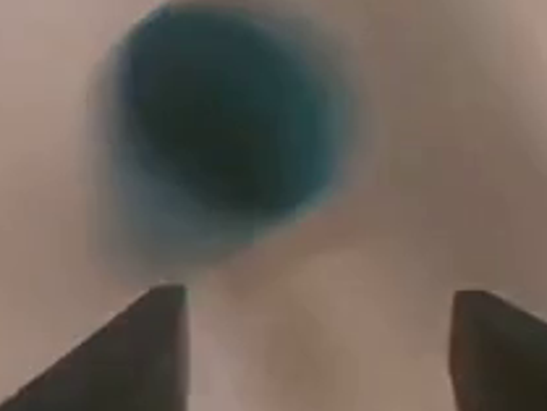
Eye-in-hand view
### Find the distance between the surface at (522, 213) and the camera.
about 17.7 inches

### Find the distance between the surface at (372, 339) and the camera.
about 15.8 inches

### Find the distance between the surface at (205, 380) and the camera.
about 14.7 inches

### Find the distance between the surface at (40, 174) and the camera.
about 15.0 inches

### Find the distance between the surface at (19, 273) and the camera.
about 14.3 inches

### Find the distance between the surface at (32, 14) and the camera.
about 15.9 inches

